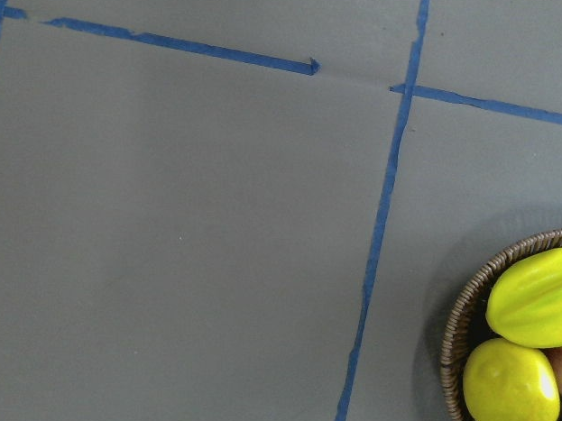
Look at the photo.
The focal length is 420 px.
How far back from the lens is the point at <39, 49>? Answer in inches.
Roughly 15.4 in.
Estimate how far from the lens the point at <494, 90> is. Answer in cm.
39.3 cm.
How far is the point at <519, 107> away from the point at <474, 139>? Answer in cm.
Roughly 5.2 cm.
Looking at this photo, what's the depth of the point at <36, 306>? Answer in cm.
That's 39.2 cm.
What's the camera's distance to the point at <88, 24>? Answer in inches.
15.4 in or so.
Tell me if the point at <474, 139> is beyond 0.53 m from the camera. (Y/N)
N
